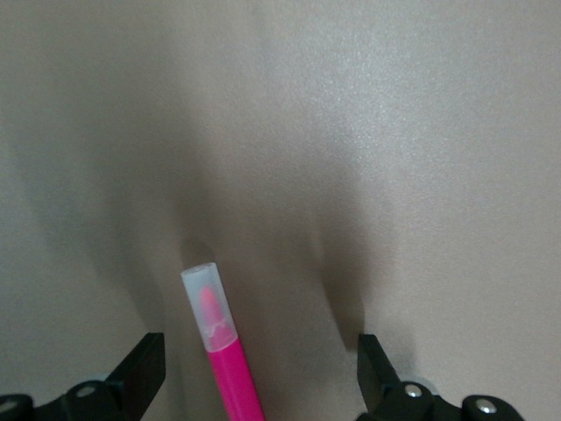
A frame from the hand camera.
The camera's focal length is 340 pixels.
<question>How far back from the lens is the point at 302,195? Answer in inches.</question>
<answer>5.6in</answer>
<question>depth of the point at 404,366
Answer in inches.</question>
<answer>5.8in</answer>
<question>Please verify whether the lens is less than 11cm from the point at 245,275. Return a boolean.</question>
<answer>false</answer>
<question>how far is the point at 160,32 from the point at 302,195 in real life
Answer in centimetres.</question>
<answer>8.8cm</answer>
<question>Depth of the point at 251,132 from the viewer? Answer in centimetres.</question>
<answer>14.0cm</answer>
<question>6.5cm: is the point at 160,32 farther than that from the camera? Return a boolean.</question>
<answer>true</answer>
